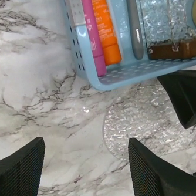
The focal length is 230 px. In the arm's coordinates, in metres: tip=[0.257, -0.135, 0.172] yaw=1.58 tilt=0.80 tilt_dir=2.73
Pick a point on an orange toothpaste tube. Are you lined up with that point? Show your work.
Orange toothpaste tube: pixel (103, 20)
Going straight down, the gripper lands at: (42, 110)
Error right in the image ≈ 0.064 m
Error up in the image ≈ 0.105 m
Image right, in the arm's axes = (cos(yaw), sin(yaw)) = (cos(1.58), sin(1.58)) = (-0.009, 1.000)
Image up, in the arm's axes = (-sin(yaw), cos(yaw)) = (-1.000, -0.009)
Move = error right * image right + error up * image up = 0.064 * (-0.009, 1.000) + 0.105 * (-1.000, -0.009) = (-0.106, 0.063) m
Target = tip + move = (0.257, -0.135) + (-0.106, 0.063) = (0.151, -0.072) m
Length of the move = sqrt((-0.106)^2 + 0.063^2) = 0.123 m
Lined up (within 0.02 m)? 0.123 >= 0.02, so no
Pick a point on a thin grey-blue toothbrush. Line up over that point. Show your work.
Thin grey-blue toothbrush: pixel (132, 14)
Going straight down, the gripper lands at: (42, 110)
Error right in the image ≈ 0.109 m
Error up in the image ≈ 0.119 m
Image right, in the arm's axes = (cos(yaw), sin(yaw)) = (cos(1.58), sin(1.58)) = (-0.009, 1.000)
Image up, in the arm's axes = (-sin(yaw), cos(yaw)) = (-1.000, -0.009)
Move = error right * image right + error up * image up = 0.109 * (-0.009, 1.000) + 0.119 * (-1.000, -0.009) = (-0.120, 0.108) m
Target = tip + move = (0.257, -0.135) + (-0.120, 0.108) = (0.137, -0.027) m
Length of the move = sqrt((-0.120)^2 + 0.108^2) = 0.161 m
Lined up already (within 0.02 m)? 0.161 >= 0.02, so no
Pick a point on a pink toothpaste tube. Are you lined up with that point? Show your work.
Pink toothpaste tube: pixel (88, 12)
Going straight down, the gripper lands at: (42, 110)
Error right in the image ≈ 0.043 m
Error up in the image ≈ 0.112 m
Image right, in the arm's axes = (cos(yaw), sin(yaw)) = (cos(1.58), sin(1.58)) = (-0.009, 1.000)
Image up, in the arm's axes = (-sin(yaw), cos(yaw)) = (-1.000, -0.009)
Move = error right * image right + error up * image up = 0.043 * (-0.009, 1.000) + 0.112 * (-1.000, -0.009) = (-0.112, 0.042) m
Target = tip + move = (0.257, -0.135) + (-0.112, 0.042) = (0.145, -0.093) m
Length of the move = sqrt((-0.112)^2 + 0.042^2) = 0.120 m
Lined up (within 0.02 m)? 0.120 >= 0.02, so no
